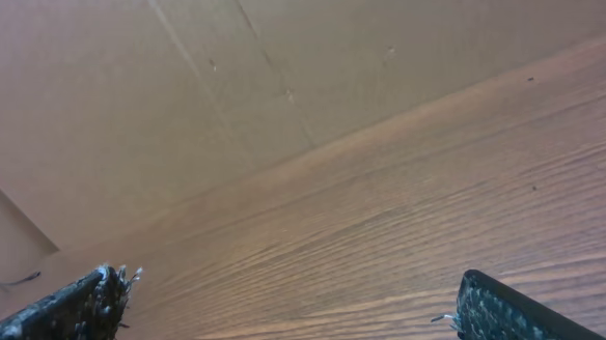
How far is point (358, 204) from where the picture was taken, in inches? 17.3 in
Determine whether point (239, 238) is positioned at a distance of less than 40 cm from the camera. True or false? False
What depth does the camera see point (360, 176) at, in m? 0.496 m
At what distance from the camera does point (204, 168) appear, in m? 0.727 m
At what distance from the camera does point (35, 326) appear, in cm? 6.1 cm
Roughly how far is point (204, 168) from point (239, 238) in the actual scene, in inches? 10.4 in
